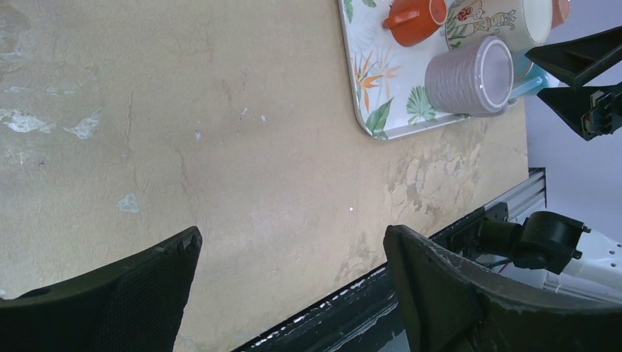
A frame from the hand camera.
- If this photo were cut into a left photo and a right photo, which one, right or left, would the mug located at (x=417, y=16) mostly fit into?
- right
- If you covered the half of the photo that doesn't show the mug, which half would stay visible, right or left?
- right
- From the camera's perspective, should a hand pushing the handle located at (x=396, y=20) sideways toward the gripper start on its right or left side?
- right
